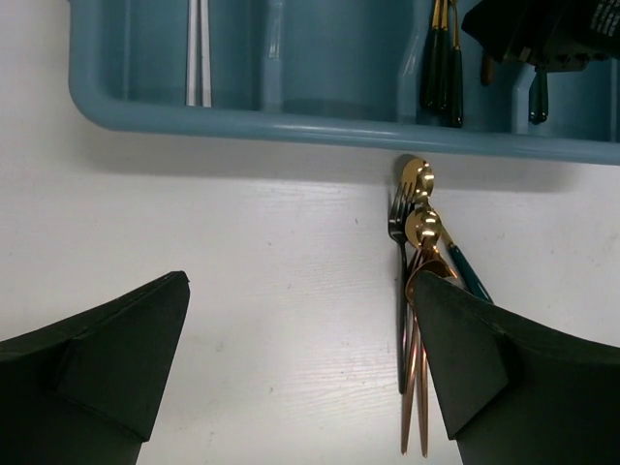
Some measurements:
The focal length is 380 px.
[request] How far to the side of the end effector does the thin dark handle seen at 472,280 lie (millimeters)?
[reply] Roughly 173 mm to the right for the thin dark handle seen at 472,280.
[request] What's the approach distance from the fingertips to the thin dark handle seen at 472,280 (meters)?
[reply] That'd be 0.132 m.
